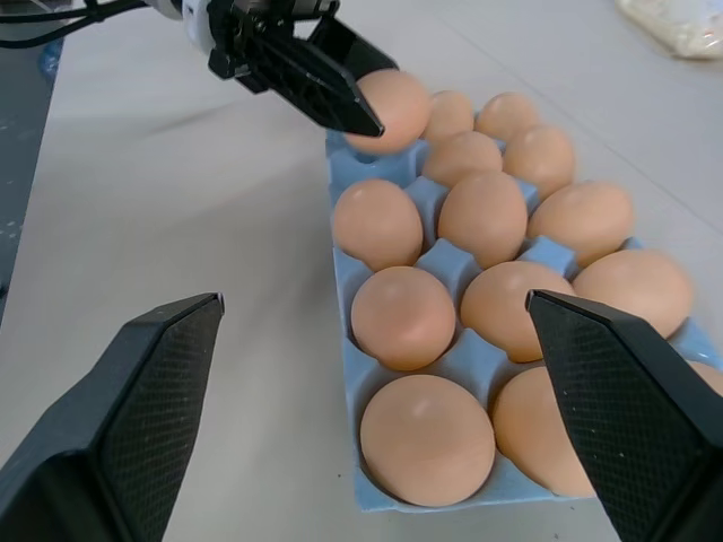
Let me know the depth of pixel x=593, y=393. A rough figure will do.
approx. 0.08 m

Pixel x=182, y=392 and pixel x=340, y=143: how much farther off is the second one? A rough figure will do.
approx. 0.18 m

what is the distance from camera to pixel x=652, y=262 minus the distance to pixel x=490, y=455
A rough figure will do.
approx. 0.04 m

